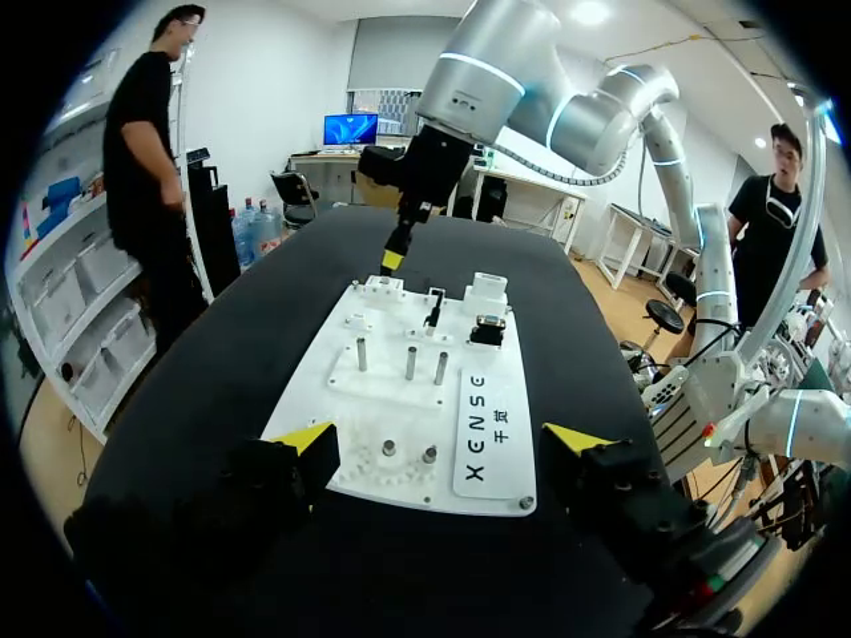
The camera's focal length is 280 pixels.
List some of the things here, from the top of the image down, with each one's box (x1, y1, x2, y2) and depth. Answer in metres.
- computer monitor: [323, 113, 379, 146]; 2.366 m
- white desk: [447, 166, 586, 254]; 2.569 m
- black office chair: [271, 171, 334, 230]; 1.087 m
- white desk: [594, 205, 698, 302]; 2.013 m
- white assembly board: [262, 274, 537, 517]; 0.256 m
- black stool: [642, 299, 685, 352]; 1.275 m

